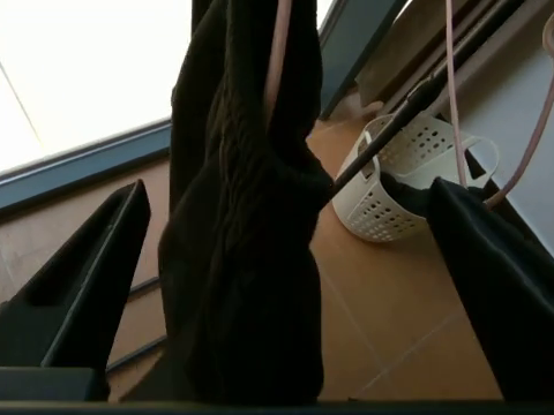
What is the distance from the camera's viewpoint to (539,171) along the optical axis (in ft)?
4.493

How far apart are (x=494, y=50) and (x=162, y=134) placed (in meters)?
1.066

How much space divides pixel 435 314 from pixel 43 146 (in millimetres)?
1363

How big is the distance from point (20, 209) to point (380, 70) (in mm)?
1249

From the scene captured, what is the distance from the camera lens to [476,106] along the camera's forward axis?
130.6cm

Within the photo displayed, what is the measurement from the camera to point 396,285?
1.284 metres

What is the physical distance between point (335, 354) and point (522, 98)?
3.228 ft

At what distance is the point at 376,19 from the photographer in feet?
3.612

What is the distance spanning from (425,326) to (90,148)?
1.209m

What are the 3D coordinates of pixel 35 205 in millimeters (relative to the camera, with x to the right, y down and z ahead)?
(-673, -5, 1010)

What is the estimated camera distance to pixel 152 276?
3.442 ft

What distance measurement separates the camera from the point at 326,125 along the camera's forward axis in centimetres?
152.0

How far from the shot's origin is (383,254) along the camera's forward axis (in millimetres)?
1319

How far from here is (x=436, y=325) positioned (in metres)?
1.273

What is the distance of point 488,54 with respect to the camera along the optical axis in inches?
46.75

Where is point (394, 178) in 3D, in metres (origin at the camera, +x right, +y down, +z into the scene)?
(0.408, -0.103, 1.325)

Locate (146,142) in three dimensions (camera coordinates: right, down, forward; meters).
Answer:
(-0.410, -0.204, 1.155)

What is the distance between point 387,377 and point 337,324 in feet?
0.716
